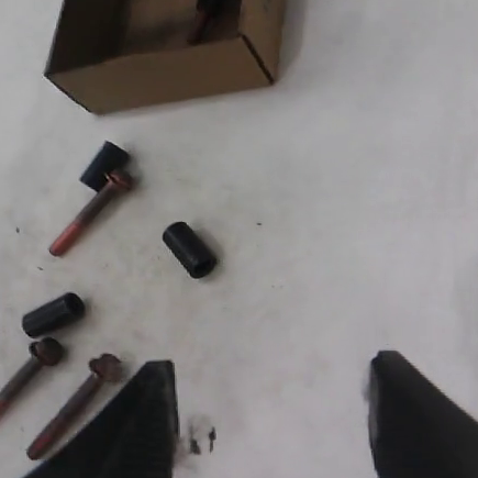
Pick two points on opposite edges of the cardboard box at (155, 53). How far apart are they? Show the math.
True size ~ 15.0 cm
Edges: (51, 53), (278, 53)
Size in the image = 278 - 51 = 227 px
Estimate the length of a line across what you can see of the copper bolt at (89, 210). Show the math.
True size ~ 7.1 cm
Edges: (49, 250), (127, 173)
Size in the image = sqrt((127 - 49)**2 + (250 - 173)**2) = 110 px
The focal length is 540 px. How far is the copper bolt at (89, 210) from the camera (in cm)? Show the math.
Depth = focal length * true size / size in the image = 540 * 7.1 / 110 = 34.9 cm
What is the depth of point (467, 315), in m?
0.250
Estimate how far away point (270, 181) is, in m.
0.313
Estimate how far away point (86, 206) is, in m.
0.356
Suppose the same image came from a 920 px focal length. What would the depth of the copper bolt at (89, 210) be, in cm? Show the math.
Depth = focal length * true size / size in the image = 920 * 7.1 / 110 = 59.4 cm
